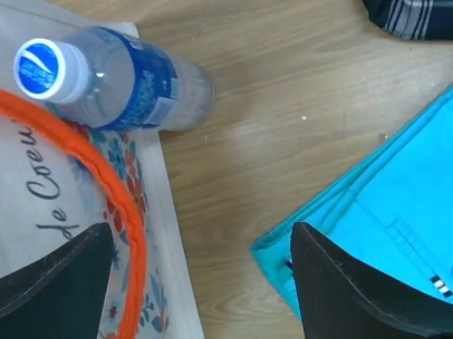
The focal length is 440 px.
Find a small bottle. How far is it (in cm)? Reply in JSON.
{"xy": [104, 78], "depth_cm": 23.4}
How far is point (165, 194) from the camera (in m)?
0.423
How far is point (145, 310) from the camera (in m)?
0.346
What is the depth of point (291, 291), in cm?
38.3
